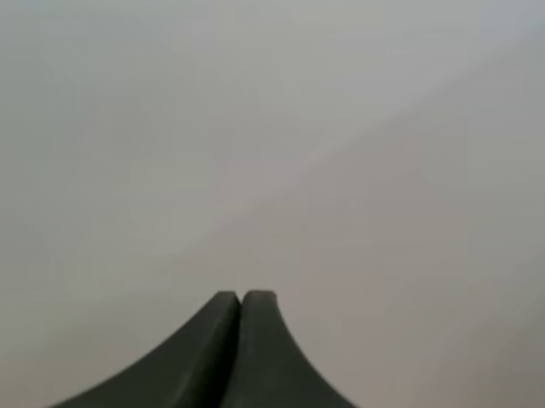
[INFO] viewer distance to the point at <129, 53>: 13.1 in
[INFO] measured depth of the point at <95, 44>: 13.0 in
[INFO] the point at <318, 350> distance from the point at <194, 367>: 17.0 in
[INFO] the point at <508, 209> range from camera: 16.2 in
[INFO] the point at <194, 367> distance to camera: 3.1 in
